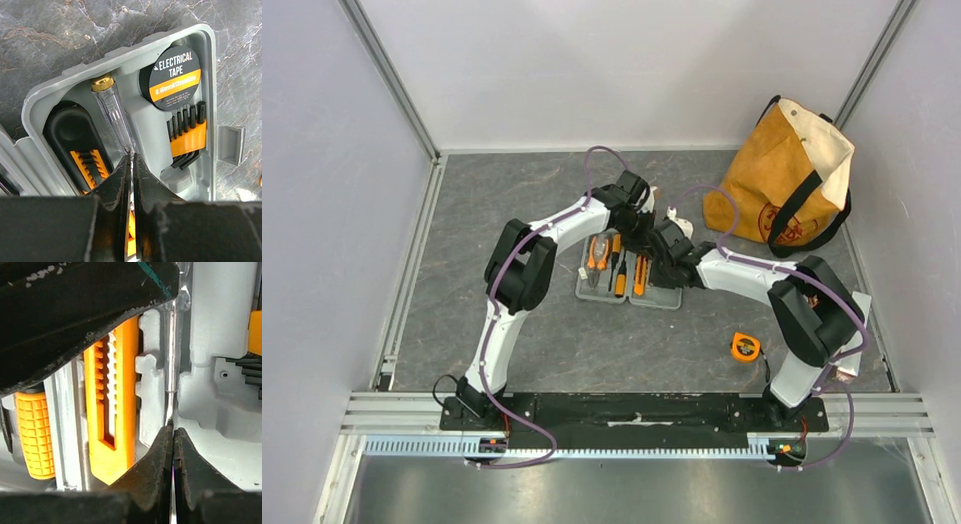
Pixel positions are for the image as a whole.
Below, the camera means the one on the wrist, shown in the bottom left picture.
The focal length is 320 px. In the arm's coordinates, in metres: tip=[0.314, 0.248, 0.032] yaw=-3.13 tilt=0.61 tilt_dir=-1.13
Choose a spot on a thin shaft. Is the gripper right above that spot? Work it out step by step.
Thin shaft: at (172, 348)
Going straight down, the gripper lands at: (178, 426)
Error right in the image ≈ 0.000 m
Error up in the image ≈ 0.041 m
Image right, in the arm's axes = (cos(yaw), sin(yaw)) = (cos(-3.13), sin(-3.13)) = (-1.000, -0.012)
Image up, in the arm's axes = (-sin(yaw), cos(yaw)) = (0.012, -1.000)
Move = error right × image right + error up × image up = 0.000 × (-1.000, -0.012) + 0.041 × (0.012, -1.000) = (0.000, -0.041) m
New position = tip + move = (0.314, 0.248) + (0.000, -0.041) = (0.314, 0.207) m
Length of the move = √(0.000² + (-0.041)²) = 0.041 m
Lined up (within 0.02 m)? 0.041 ≥ 0.02, so no
